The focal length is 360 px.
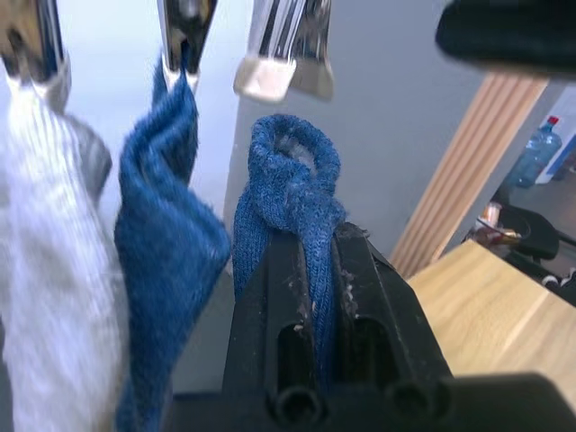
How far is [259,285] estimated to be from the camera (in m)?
0.073

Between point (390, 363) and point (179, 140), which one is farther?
point (179, 140)

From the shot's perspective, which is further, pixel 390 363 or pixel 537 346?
pixel 537 346

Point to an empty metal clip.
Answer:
[283, 54]

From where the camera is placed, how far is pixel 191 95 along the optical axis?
0.098 meters

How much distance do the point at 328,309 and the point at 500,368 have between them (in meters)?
0.299

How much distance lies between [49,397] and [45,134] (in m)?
0.062

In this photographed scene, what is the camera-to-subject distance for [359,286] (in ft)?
0.221

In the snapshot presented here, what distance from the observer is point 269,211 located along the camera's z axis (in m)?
0.089

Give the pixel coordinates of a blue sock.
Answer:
(166, 244)

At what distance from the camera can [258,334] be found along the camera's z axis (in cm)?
6.2

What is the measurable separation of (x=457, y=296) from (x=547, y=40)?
1.095 feet

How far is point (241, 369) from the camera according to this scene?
0.058 m

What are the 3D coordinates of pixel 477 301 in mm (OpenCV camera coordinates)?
(196, 88, 361)

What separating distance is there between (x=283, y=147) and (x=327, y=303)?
50mm

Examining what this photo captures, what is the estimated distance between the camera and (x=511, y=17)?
75mm

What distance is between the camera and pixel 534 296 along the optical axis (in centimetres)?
39.7

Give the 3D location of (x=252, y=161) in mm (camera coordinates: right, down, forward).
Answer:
(-10, -15, 97)

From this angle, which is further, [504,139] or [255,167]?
[504,139]
